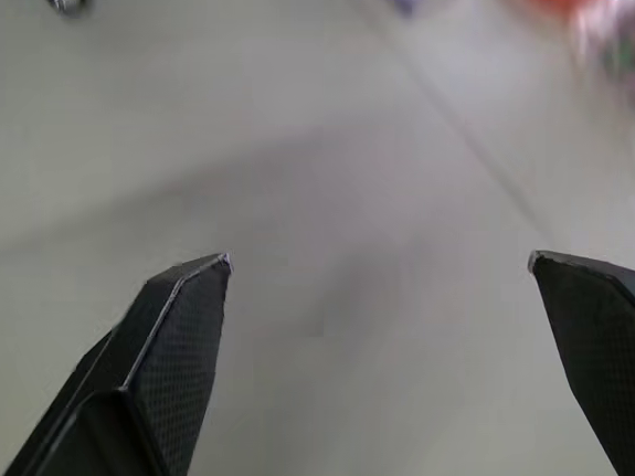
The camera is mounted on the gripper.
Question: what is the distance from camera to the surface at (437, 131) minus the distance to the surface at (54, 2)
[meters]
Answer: About 0.066 meters further away.

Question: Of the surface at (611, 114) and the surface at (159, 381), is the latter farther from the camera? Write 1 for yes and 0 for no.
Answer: 0

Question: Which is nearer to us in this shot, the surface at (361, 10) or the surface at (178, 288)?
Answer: The surface at (178, 288), by the look of it.

